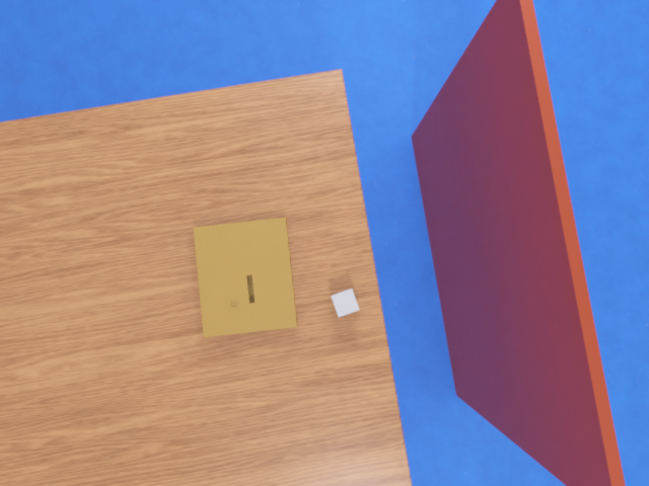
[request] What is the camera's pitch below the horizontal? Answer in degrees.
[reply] Approximately 86 deg.
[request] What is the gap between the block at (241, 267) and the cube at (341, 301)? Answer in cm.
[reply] Approximately 7.0 centimetres.
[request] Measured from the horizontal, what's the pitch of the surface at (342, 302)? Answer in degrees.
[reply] Approximately 0 deg.
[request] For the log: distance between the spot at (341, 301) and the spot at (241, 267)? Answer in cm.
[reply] Approximately 20.0 centimetres.
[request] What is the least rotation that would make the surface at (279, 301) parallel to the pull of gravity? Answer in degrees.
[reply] Approximately 90 deg.
